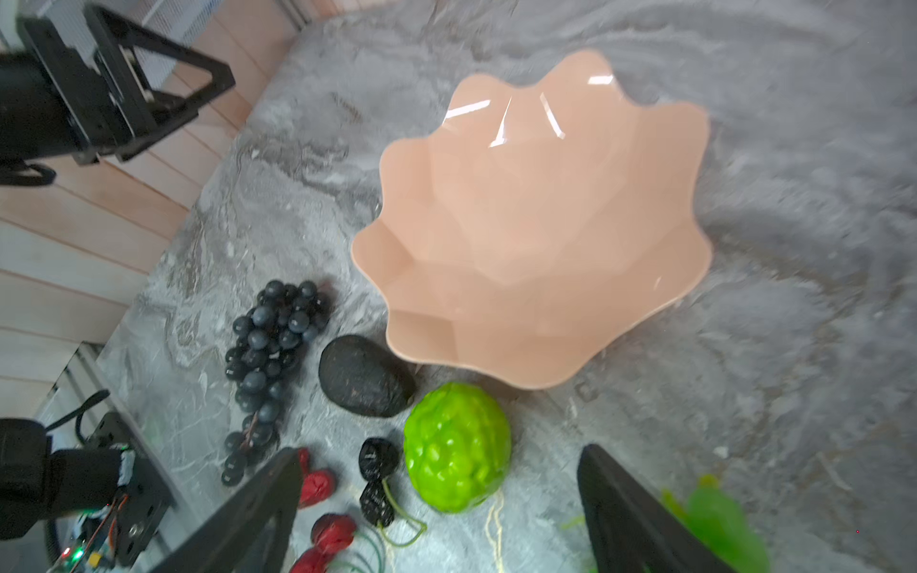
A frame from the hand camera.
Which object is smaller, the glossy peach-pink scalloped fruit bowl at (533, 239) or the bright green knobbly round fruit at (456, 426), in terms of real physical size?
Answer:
The bright green knobbly round fruit.
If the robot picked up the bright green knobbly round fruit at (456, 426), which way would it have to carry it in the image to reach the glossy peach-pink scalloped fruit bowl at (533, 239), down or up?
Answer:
Up.
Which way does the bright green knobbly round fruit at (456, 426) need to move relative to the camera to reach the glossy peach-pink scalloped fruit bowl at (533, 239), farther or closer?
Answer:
Farther.
